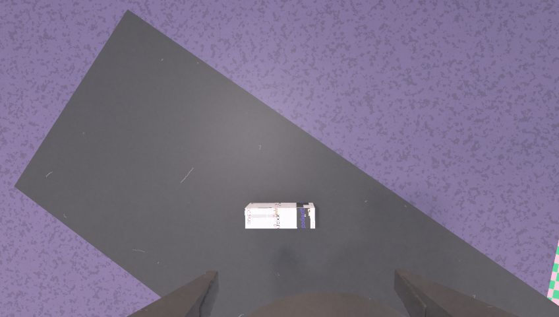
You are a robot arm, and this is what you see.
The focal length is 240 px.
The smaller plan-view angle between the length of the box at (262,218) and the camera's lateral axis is 1 degree.
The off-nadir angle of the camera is 4 degrees.
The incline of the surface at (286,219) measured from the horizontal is 0 degrees.
